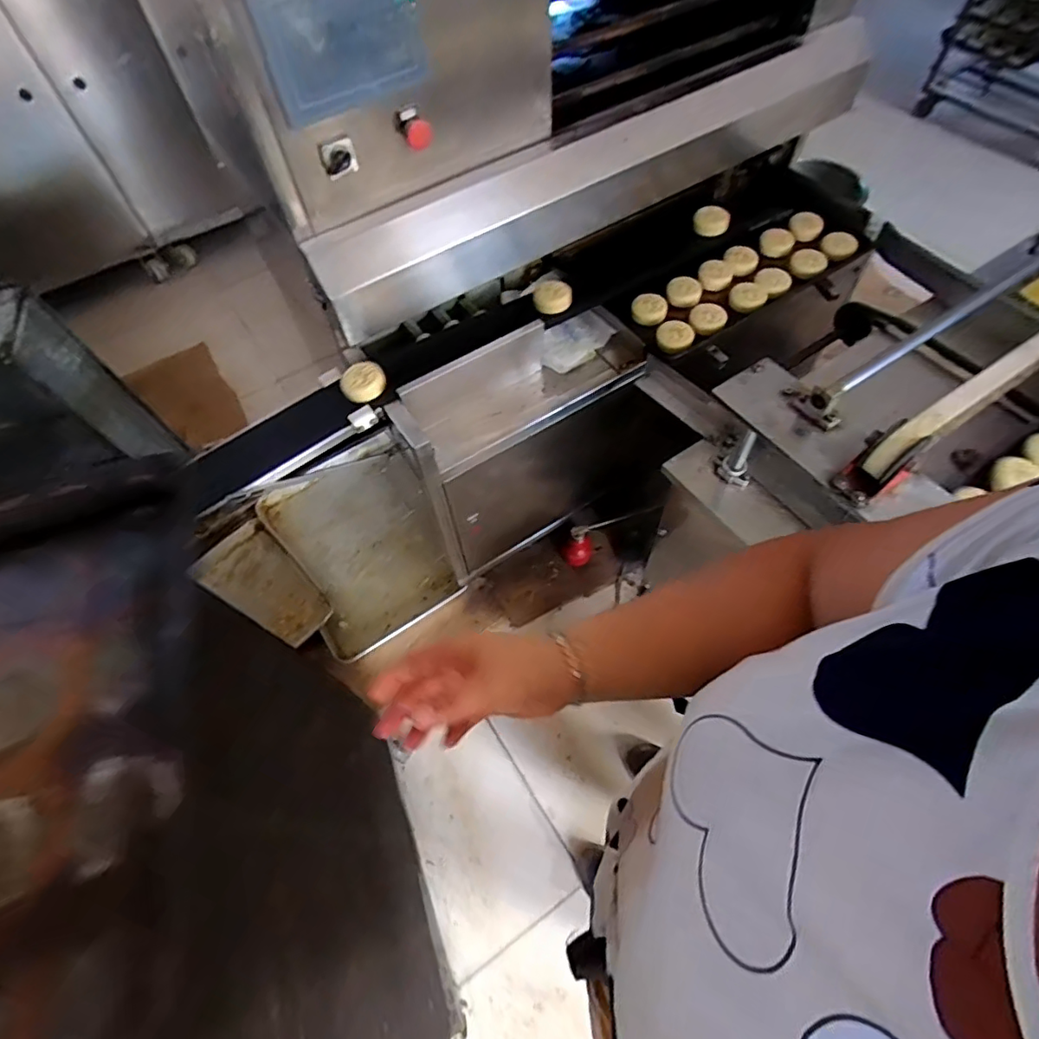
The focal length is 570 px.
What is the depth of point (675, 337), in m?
1.127
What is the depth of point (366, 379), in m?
0.984
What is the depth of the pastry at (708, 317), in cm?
116.0
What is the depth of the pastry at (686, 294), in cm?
121.5
